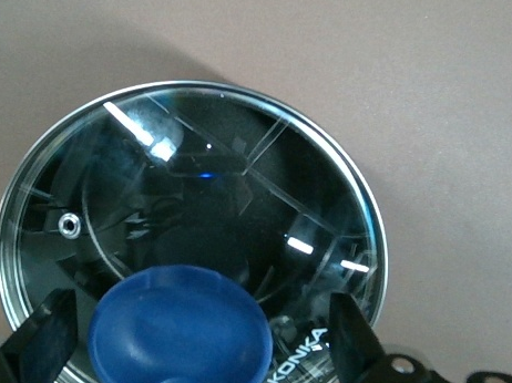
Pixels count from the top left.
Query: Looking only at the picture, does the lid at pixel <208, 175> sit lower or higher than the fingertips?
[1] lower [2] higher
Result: [2]
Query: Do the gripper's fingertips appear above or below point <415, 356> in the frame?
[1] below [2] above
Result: [2]
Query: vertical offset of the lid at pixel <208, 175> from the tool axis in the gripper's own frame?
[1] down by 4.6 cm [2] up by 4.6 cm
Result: [2]
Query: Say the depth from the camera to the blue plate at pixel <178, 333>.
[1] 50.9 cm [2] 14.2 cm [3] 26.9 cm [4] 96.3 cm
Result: [2]
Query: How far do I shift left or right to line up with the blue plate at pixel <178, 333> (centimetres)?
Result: left by 0.7 cm
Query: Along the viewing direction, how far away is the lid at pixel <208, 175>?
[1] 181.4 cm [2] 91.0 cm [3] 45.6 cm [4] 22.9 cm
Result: [4]
